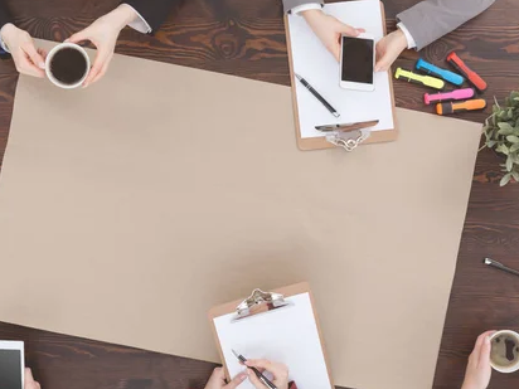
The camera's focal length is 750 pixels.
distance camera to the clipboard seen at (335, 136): 1.68 metres
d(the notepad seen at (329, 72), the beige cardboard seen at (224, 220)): 0.41 metres
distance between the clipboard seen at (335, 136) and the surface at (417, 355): 0.53 metres
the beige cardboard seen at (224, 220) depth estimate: 1.70 metres
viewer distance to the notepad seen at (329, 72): 1.70 metres
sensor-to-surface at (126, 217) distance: 1.71 metres
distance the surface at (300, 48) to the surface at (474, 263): 0.63 metres
